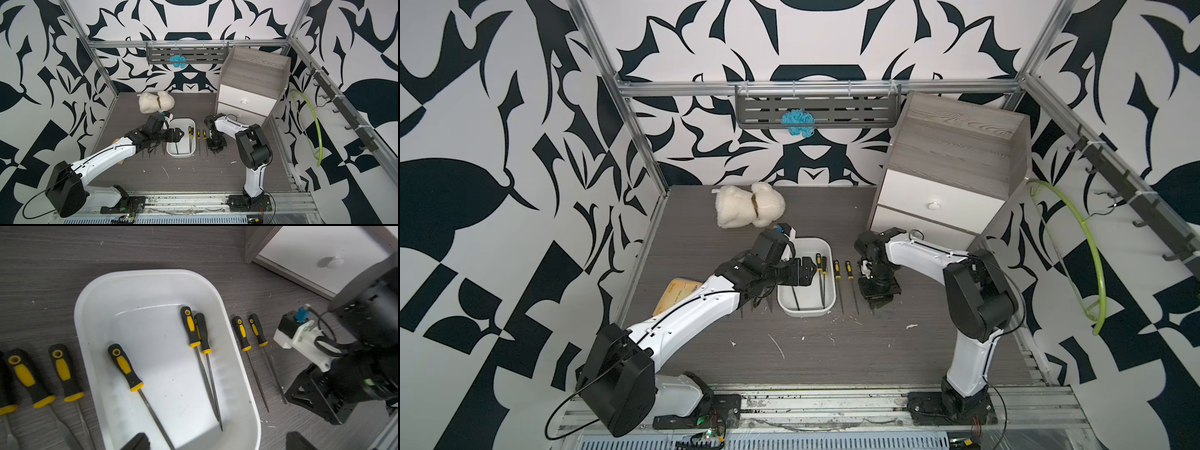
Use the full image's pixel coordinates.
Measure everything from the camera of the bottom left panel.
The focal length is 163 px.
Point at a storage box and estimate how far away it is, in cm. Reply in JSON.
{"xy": [149, 272], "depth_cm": 18.9}
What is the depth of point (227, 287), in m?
0.32
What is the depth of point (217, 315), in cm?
23.1
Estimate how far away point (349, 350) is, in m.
0.19
